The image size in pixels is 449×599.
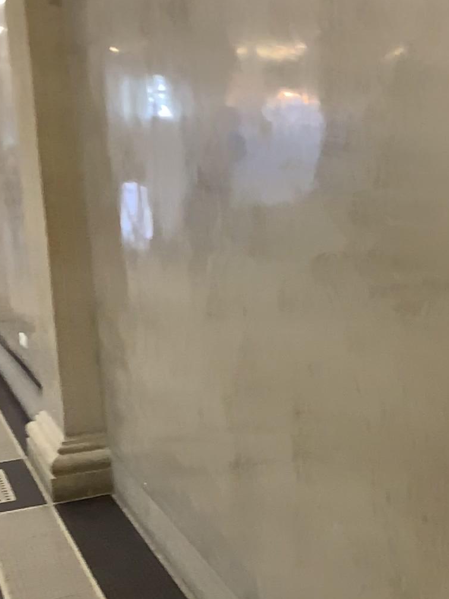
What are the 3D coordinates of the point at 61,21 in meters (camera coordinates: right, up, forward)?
(-0.69, 1.17, 4.11)

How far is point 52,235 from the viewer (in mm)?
4271

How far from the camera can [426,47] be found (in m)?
1.57

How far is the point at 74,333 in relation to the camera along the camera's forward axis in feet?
13.9

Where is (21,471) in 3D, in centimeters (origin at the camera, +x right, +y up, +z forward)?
(-99, -84, 463)

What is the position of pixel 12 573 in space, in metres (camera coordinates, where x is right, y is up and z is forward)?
(-0.79, -1.03, 3.53)

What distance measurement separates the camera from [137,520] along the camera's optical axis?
13.0ft

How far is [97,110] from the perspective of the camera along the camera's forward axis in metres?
3.84

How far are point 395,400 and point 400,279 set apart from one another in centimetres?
23

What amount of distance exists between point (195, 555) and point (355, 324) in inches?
61.4

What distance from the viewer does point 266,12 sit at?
7.07ft

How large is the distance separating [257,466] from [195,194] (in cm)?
81

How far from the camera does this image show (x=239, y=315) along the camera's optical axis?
8.24 ft

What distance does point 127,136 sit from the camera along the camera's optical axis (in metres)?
3.32

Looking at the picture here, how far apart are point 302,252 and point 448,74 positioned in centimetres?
66

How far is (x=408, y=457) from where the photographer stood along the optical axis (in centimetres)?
175
